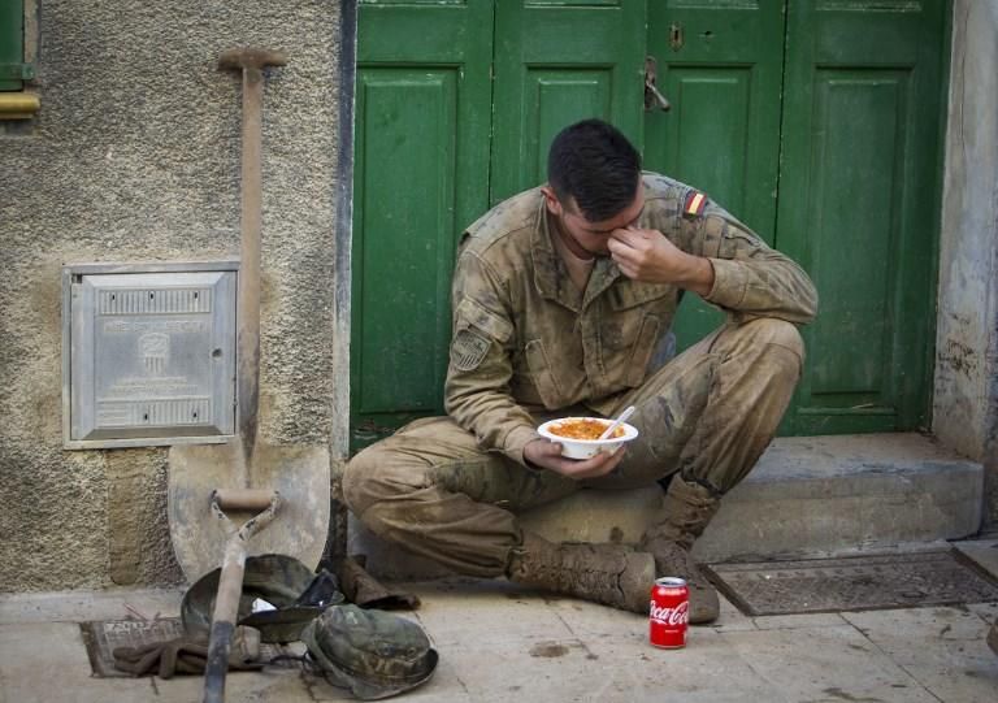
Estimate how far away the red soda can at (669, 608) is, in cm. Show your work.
Edge pixels: (670, 576), (668, 649)
True span: about 19.3 cm
Span in the image = sqrt((670 - 668)^2 + (649 - 576)^2) = 73 px
Focal length: about 1880 px
Distance from the camera = focal length * true span / span in the image = 1880 * 19.3 / 73 = 497.0 cm
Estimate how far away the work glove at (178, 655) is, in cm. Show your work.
Edge pixels: (113, 662), (261, 647)
True span: about 37.9 cm
Span in the image = sqrt((261 - 113)^2 + (662 - 647)^2) = 149 px
Distance from the camera = focal length * true span / span in the image = 1880 * 37.9 / 149 = 478.2 cm
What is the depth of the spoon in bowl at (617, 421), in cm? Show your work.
Edge pixels: (600, 440), (634, 406)
True span: about 12.9 cm
Span in the image = sqrt((634 - 600)^2 + (440 - 406)^2) = 48 px
Distance from the camera = focal length * true span / span in the image = 1880 * 12.9 / 48 = 505.2 cm
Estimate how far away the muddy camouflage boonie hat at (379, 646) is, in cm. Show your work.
Edge pixels: (307, 651), (437, 651)
True span: about 32.4 cm
Span in the image = 437 - 307 = 130 px
Distance from the camera = focal length * true span / span in the image = 1880 * 32.4 / 130 = 468.6 cm
